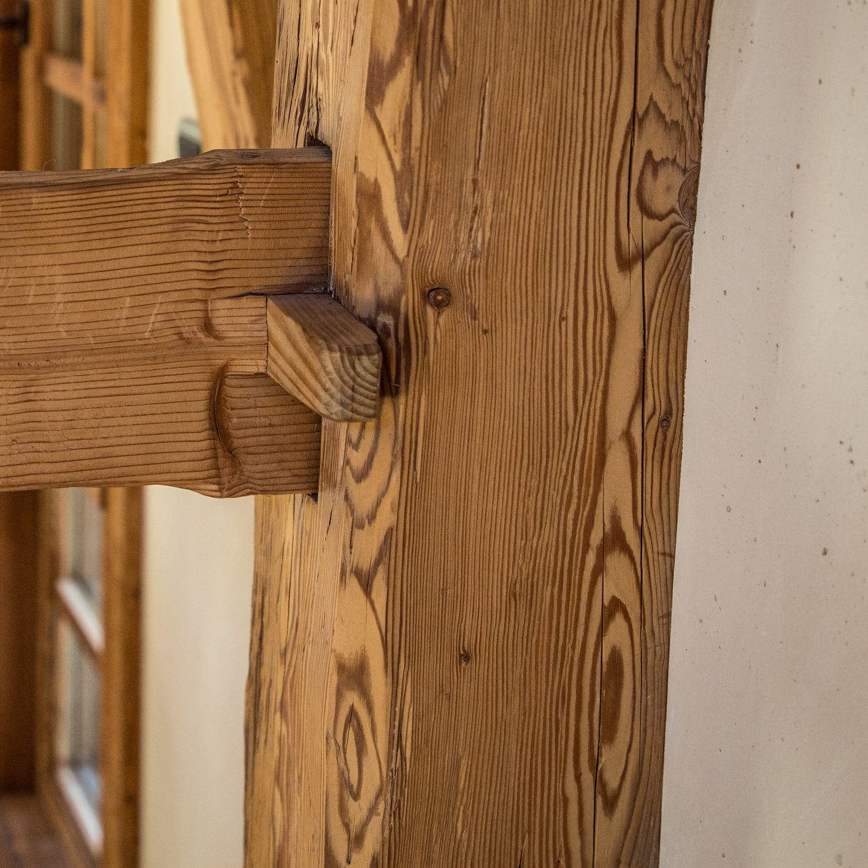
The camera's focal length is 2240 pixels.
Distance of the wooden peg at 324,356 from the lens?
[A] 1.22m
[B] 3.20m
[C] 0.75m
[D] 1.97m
A
